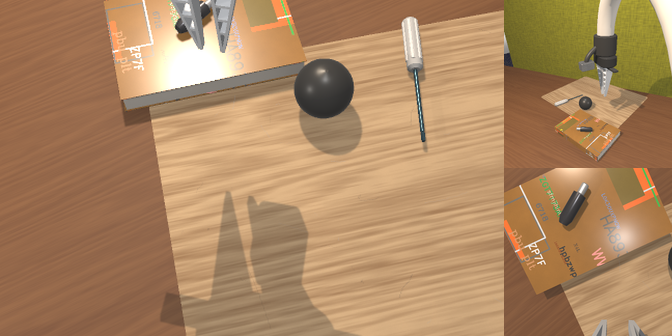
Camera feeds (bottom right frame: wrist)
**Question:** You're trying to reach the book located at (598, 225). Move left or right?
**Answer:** left

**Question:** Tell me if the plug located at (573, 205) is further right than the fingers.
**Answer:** no

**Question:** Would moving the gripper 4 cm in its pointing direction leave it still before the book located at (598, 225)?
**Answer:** yes

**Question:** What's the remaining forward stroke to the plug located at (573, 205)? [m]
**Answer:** 0.070 m

